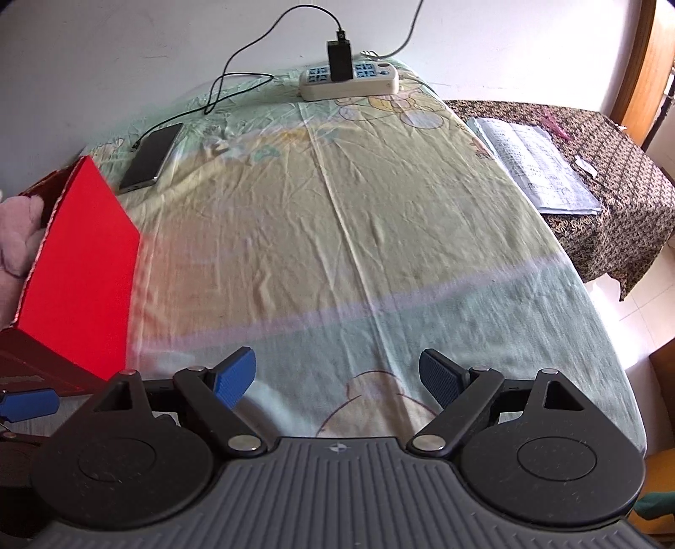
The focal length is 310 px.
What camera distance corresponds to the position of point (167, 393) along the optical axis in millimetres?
80

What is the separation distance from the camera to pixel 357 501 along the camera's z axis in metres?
0.042

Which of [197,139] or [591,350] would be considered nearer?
[591,350]

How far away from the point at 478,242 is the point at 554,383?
0.738 feet

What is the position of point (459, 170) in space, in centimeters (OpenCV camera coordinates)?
(14.1, -12.3, 34.0)

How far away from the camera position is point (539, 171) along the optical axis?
499 millimetres

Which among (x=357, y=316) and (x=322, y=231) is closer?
(x=357, y=316)

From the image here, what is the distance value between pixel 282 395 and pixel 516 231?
0.267 m

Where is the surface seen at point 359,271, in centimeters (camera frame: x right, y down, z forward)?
(1.7, -0.2, 27.1)

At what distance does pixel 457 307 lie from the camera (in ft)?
0.800

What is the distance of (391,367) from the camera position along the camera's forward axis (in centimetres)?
22.1

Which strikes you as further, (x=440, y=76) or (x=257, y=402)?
(x=440, y=76)

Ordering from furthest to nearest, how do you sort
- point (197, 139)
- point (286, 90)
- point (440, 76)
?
point (440, 76) → point (286, 90) → point (197, 139)

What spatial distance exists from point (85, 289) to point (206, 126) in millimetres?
362

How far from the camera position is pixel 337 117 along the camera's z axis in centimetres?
42.3

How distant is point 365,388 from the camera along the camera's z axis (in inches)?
8.46

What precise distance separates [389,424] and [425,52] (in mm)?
734

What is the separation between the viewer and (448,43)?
0.555 metres

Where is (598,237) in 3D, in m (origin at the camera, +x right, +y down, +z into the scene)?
(0.527, -0.075, 0.480)

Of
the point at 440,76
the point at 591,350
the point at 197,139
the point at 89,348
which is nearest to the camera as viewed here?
the point at 89,348

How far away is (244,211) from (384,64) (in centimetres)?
38.1

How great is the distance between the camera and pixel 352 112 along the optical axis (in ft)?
1.403

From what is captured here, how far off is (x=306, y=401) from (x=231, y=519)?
184 millimetres
